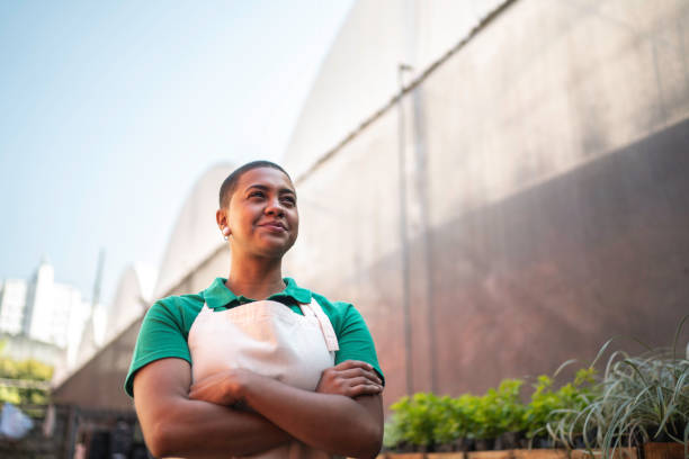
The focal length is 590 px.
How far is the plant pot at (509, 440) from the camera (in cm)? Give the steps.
Edges: (496, 441), (522, 439)
Real size ~ 9.7 cm
Apparent size = sqrt((522 - 496)**2 + (441 - 439)**2) = 26 px
Depth = focal length * real size / apparent size = 590 * 9.7 / 26 = 220.1 cm
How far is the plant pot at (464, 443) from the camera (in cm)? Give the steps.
Edges: (455, 445), (475, 445)
Real size ~ 8.3 cm
Apparent size = 475 - 455 = 20 px
Depth = focal length * real size / apparent size = 590 * 8.3 / 20 = 244.8 cm
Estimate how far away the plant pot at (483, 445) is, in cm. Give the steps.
Edges: (475, 445), (495, 443)
Real size ~ 7.9 cm
Apparent size = sqrt((495 - 475)**2 + (445 - 443)**2) = 20 px
Depth = focal length * real size / apparent size = 590 * 7.9 / 20 = 233.1 cm
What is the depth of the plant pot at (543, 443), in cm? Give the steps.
Edges: (531, 444), (554, 444)
Real size ~ 8.0 cm
Apparent size = 554 - 531 = 23 px
Depth = focal length * real size / apparent size = 590 * 8.0 / 23 = 205.2 cm
